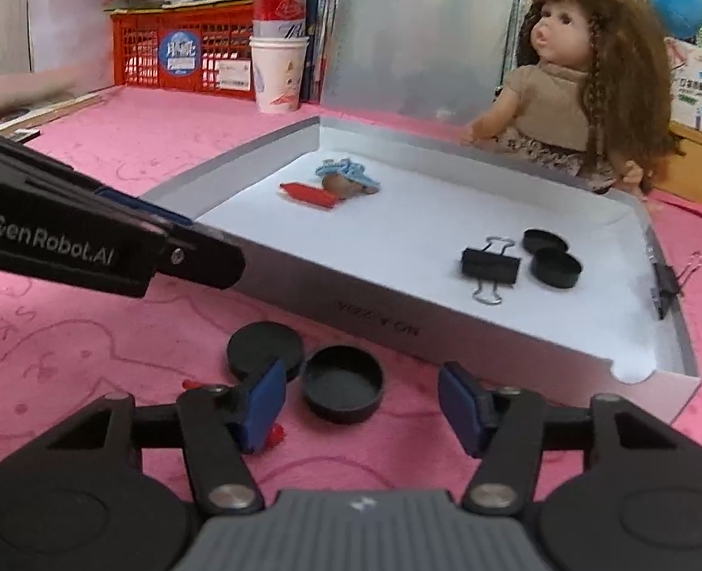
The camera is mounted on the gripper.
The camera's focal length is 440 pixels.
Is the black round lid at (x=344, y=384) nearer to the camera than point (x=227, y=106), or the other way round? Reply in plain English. The black round lid at (x=344, y=384).
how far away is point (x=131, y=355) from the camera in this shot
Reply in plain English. Maybe 19 cm.
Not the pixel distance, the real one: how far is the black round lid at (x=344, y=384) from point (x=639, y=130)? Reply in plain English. They're about 35 cm apart.
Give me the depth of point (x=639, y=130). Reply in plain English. Close to 32 cm.
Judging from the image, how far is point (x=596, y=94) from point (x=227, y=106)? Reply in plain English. The distance is about 45 cm.
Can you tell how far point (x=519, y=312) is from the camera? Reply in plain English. 23 cm.
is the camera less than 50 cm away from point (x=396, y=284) yes
